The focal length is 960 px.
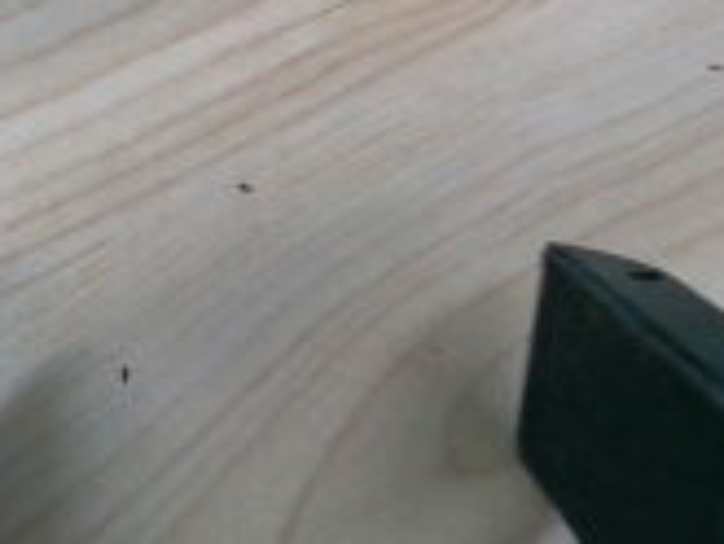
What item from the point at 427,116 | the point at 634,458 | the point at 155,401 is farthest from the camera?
the point at 427,116

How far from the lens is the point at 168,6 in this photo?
5.23 inches

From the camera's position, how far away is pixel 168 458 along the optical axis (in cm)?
10.4

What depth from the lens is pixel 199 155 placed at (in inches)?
4.83

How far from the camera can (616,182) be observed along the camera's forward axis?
0.131 meters

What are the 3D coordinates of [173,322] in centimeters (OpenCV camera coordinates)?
(-2.3, 0.6, 11.1)

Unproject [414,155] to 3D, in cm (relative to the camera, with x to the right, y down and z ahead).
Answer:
(0.6, -1.5, 12.8)

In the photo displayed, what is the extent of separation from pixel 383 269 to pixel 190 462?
3.4 cm

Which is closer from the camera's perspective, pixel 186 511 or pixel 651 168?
pixel 186 511

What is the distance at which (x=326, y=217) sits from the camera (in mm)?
122

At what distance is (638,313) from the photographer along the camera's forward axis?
0.085 m

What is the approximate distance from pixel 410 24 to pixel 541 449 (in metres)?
0.064

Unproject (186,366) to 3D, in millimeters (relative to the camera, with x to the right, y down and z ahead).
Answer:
(-21, 11, 109)

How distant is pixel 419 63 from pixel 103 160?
45 mm

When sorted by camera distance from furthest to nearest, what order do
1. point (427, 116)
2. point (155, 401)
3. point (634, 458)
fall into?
1. point (427, 116)
2. point (155, 401)
3. point (634, 458)

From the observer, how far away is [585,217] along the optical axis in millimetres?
128

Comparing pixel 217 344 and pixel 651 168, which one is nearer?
pixel 217 344

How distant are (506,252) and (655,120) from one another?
0.099 feet

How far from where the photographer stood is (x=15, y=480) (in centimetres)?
9.9

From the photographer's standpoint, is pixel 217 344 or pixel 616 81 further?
pixel 616 81

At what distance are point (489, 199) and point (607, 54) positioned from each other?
0.030m

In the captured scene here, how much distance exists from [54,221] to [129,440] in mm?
30

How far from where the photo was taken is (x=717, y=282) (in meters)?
0.127
